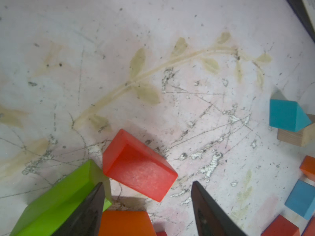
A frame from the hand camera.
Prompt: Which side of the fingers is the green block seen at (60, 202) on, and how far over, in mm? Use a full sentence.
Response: The lateral move that lines the hand up with the green block seen at (60, 202) is 59 mm left.

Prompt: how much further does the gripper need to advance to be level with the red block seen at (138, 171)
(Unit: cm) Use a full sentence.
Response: Moving straight along its axis, the tool tip reaches the level of the red block seen at (138, 171) after 1.3 cm.

